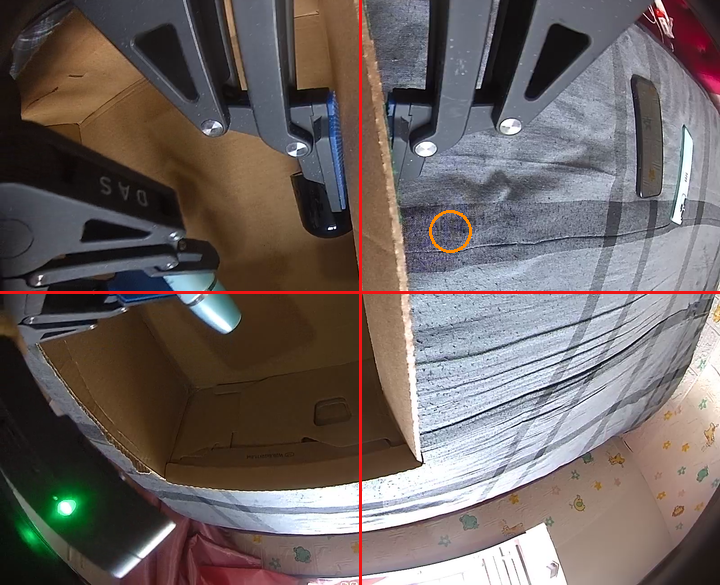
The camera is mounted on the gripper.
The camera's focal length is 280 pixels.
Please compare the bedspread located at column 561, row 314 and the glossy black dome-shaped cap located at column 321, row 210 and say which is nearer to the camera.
The closer one is the glossy black dome-shaped cap.

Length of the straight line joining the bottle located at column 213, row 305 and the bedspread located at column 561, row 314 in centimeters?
I'd say 34.1 centimeters.

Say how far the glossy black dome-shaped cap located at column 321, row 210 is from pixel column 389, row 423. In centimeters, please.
The distance is about 15.4 centimeters.

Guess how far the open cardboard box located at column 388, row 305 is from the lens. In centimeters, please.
10.2 centimeters, roughly.

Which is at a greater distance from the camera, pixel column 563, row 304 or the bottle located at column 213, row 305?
pixel column 563, row 304

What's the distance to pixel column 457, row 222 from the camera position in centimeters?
Maybe 19.3 centimeters.

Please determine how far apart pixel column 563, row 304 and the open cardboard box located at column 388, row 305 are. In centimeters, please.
Around 26.7 centimeters.

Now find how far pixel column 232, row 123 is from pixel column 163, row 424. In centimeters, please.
They're about 24.8 centimeters apart.

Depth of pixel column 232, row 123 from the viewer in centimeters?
Roughly 6.9 centimeters from the viewpoint.

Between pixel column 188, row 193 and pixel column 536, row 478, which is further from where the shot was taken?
The farther one is pixel column 536, row 478.

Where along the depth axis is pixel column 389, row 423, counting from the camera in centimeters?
Around 18.1 centimeters.

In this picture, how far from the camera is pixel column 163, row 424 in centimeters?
16.9 centimeters.

